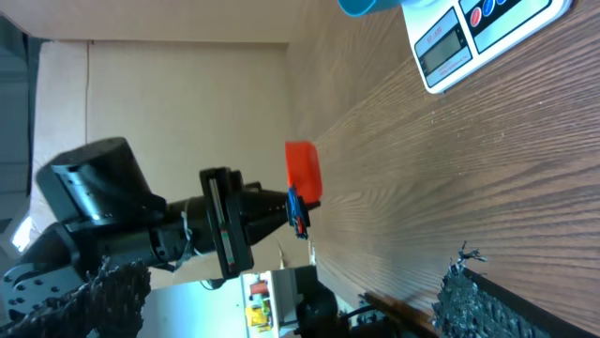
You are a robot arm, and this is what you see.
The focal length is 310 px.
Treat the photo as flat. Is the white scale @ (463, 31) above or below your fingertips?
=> The white scale @ (463, 31) appears above the fingertips in the photo.
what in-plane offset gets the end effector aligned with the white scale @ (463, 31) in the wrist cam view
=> 15.4 centimeters right and 6.9 centimeters up, roughly.
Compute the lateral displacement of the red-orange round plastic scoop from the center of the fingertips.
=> 0.4 centimeters right.
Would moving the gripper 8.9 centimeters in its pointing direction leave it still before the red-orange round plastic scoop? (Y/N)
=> Y.
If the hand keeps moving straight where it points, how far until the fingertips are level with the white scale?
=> The white scale: 23.9 centimeters.
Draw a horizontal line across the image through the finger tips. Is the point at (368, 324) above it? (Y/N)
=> N.
